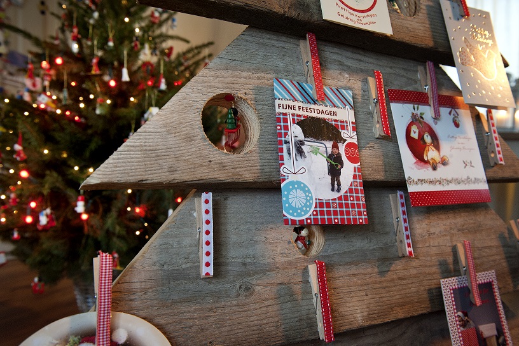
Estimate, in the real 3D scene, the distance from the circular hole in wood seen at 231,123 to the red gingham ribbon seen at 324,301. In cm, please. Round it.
roughly 17 cm
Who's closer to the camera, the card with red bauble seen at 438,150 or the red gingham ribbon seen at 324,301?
the red gingham ribbon
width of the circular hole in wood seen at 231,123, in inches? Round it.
roughly 2 in
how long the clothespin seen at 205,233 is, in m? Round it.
roughly 0.07 m
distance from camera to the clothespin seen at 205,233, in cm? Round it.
roughly 38 cm
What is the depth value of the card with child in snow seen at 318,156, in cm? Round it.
roughly 42 cm
